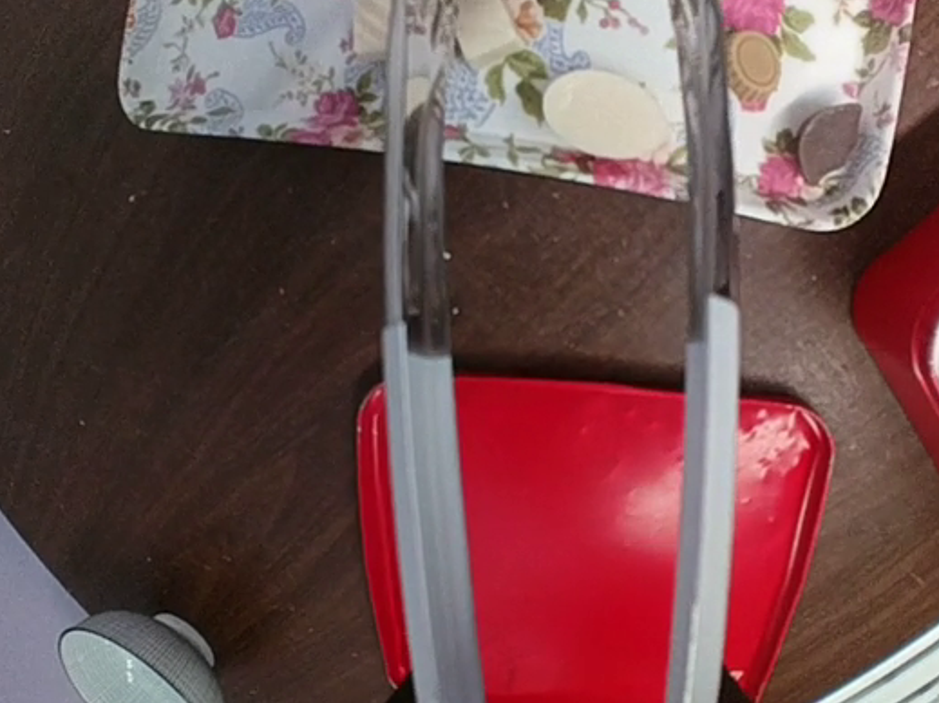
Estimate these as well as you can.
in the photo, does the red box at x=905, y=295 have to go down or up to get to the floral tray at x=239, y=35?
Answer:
Up.
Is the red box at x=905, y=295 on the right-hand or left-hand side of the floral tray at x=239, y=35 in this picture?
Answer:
Right.
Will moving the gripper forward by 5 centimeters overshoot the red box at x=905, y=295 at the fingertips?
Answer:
No.
